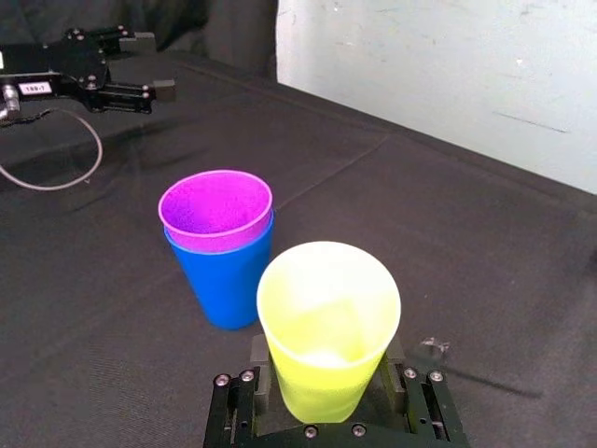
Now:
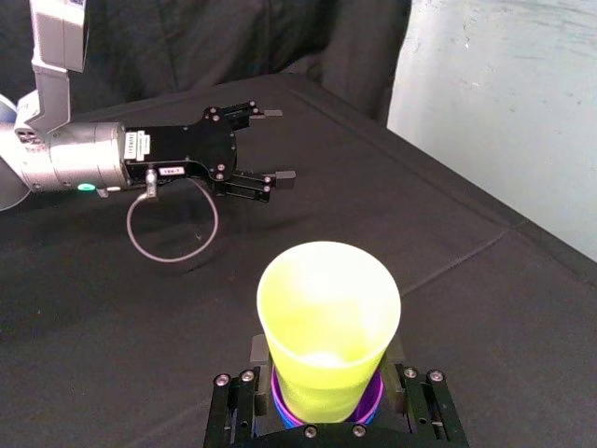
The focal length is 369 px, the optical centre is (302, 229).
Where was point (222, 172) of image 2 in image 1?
[93, 81]
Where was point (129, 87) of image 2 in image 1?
out of view
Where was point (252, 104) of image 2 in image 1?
[120, 27]
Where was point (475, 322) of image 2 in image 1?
[370, 202]
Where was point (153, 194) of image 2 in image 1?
[15, 109]
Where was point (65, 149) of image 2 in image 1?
out of view
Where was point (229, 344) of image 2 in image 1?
[131, 259]
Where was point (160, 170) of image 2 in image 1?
[21, 86]
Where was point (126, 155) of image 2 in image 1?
out of view
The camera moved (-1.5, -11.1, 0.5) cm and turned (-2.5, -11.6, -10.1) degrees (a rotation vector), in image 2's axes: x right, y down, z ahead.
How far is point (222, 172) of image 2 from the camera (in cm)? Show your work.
Same point in image 1: (93, 81)
Lens distortion: small
Corrected for the turn = (93, 81) rotated by (2.5, 11.6, 10.1) degrees = (207, 49)
Disparity in y = 49 - 172 = -123 px
Pixels from centre = 49 - 229 = -180 px
Depth = (focal length * move down - pixels from centre * move ahead) / disparity = (369 * (-11.1) - (-180) * 0.5) / (-123) = (-4095.9 - (-90)) / (-123) = -4005.9 / (-123) = 32.6 cm
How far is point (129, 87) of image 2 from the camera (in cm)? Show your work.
Same point in image 1: out of view, so can't triangulate
Depth by eye ~ 69.2 cm
